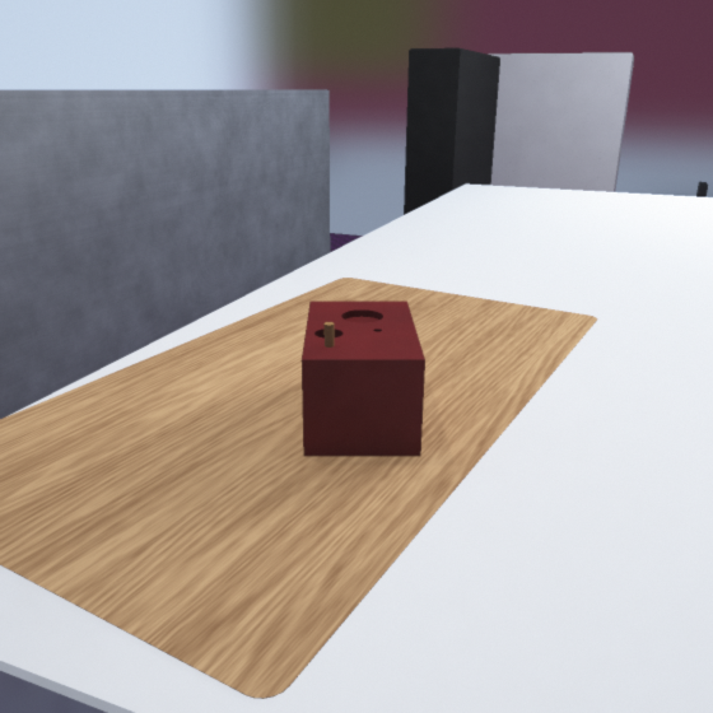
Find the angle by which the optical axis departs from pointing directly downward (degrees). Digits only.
69
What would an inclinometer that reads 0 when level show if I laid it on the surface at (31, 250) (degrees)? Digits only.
90
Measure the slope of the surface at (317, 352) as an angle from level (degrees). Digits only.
1
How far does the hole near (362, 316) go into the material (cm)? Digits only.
0.4
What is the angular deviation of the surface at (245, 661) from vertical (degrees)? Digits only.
90
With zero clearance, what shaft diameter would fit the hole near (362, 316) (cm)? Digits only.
2.5
